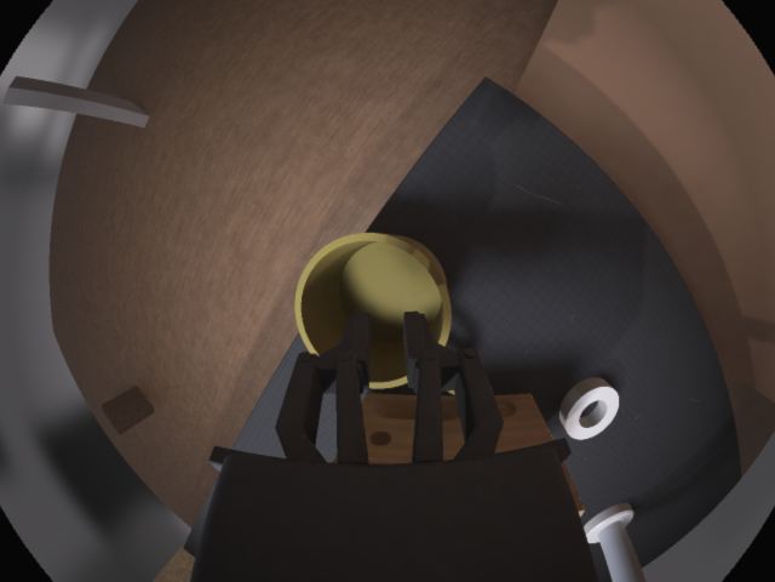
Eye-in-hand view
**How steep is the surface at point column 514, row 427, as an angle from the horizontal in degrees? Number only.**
90

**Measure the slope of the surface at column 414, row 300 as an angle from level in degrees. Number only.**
0

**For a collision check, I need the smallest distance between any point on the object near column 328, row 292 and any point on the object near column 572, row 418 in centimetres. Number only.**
11.2

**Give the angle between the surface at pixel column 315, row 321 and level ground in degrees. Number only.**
90

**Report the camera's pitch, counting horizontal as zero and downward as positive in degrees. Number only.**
75

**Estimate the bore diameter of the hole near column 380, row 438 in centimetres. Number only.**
1.6

